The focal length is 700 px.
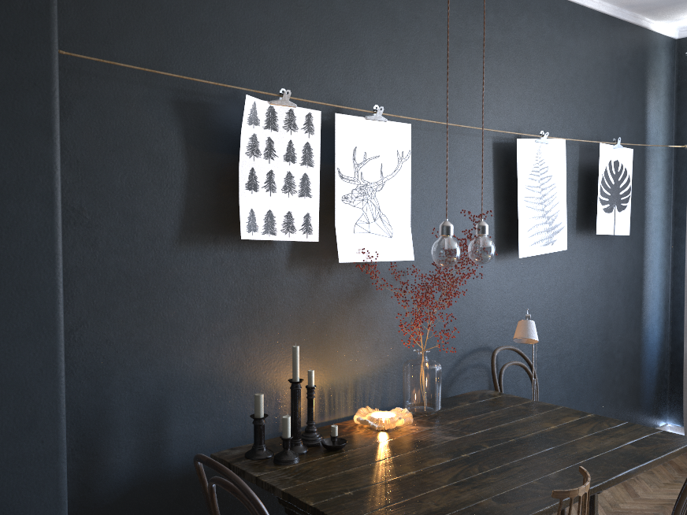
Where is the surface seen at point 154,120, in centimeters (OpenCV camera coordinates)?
(-70, -51, 260)

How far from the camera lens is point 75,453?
8.12 ft

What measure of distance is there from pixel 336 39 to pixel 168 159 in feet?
3.23

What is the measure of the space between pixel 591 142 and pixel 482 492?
2872mm

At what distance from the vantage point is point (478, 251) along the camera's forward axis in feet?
9.15

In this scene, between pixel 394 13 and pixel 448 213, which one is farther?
pixel 448 213

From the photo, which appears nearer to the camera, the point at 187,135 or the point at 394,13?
the point at 187,135

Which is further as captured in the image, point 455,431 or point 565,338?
point 565,338

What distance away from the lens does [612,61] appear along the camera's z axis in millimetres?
4543

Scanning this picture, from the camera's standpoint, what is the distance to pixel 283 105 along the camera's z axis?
2838mm

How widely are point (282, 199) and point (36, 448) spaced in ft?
4.22

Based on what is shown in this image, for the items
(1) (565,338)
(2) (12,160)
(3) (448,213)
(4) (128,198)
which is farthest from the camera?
(1) (565,338)

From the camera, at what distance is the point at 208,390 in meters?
2.79

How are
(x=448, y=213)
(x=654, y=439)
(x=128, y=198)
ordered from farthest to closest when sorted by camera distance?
(x=448, y=213) > (x=654, y=439) > (x=128, y=198)

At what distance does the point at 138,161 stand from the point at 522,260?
7.66ft

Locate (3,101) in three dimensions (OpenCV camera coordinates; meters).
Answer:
(-0.96, -0.44, 2.01)

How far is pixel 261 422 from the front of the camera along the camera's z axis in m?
2.60

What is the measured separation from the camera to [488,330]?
3863 millimetres

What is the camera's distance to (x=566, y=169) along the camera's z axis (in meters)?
4.26

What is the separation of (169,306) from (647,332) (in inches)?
145

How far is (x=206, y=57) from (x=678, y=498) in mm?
2307

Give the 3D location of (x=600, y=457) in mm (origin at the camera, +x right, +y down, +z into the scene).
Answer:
(957, 746, 2572)

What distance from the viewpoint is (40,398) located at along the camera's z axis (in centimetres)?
211
